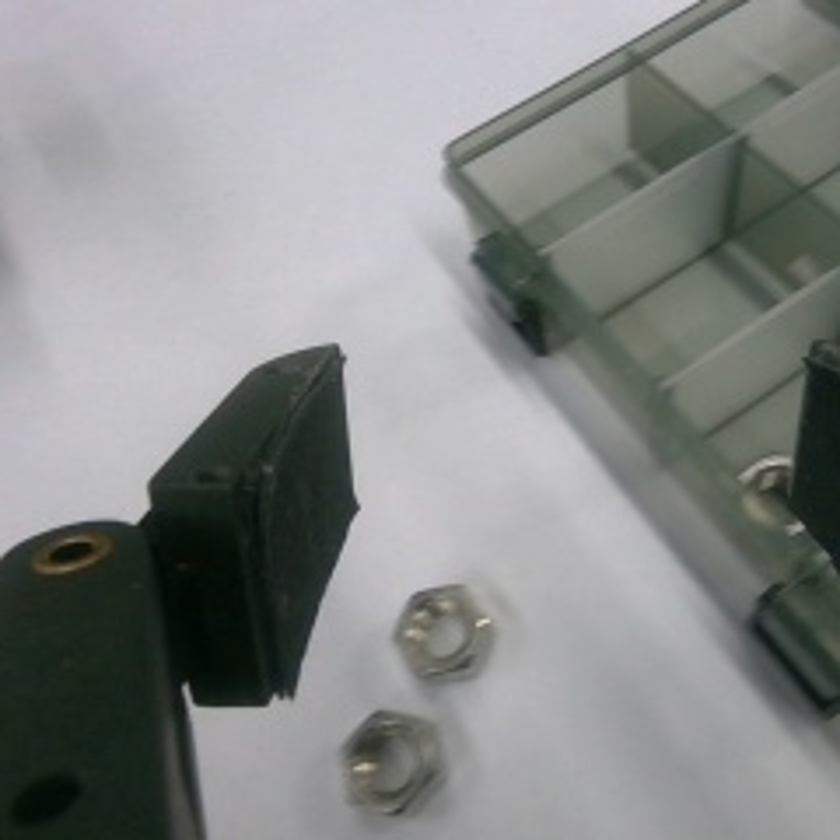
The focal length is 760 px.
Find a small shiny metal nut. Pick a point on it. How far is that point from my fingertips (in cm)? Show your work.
Where the fingertips would meet: pixel (580, 464), depth ~ 11.2 cm
Small shiny metal nut: pixel (390, 750), depth ~ 17.8 cm
Ahead = object depth - fingertip depth = 17.8 - 11.2 = 6.6 cm
Right of the fingertips ~ -3.9 cm
Down from the fingertips ~ 7.1 cm
Straight-line distance = sqrt(ahead**2 + right**2 + down**2) = sqrt(6.6**2 + (-3.9)**2 + 7.1**2) = 10.4 cm
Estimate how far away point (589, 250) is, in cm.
19.8
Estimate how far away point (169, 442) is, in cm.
22.9
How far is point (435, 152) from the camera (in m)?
0.272
